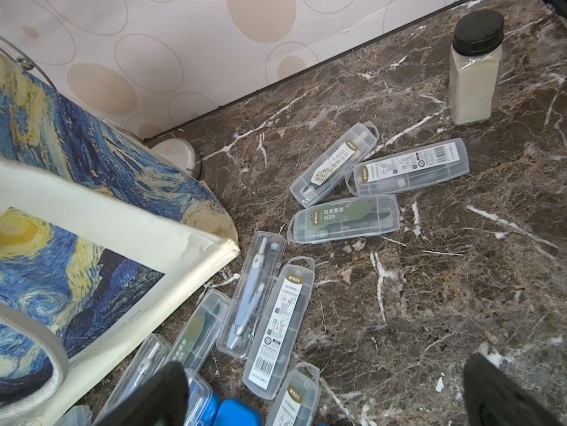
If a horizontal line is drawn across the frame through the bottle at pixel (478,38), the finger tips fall below it.
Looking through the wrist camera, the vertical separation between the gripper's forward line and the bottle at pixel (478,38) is 10 cm up.
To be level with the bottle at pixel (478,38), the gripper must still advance 23 cm.
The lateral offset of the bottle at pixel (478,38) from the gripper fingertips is 14 cm to the right.
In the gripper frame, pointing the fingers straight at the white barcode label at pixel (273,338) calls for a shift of 6 cm to the left and 16 cm down.
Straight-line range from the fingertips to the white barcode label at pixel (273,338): 23 cm.
